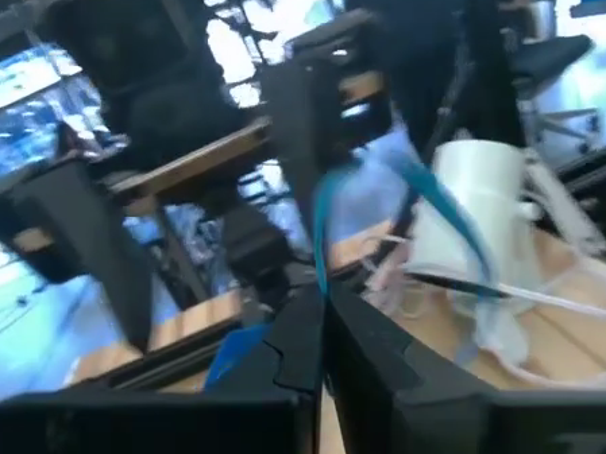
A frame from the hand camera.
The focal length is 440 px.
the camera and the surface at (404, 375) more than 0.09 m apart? no
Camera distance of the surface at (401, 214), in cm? approximately 57.7 cm
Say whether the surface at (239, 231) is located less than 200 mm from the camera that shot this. no
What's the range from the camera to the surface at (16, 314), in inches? approximately 145.5 in
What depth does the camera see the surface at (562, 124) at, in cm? approximately 265.2 cm
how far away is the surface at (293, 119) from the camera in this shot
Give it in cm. approximately 15.7 cm
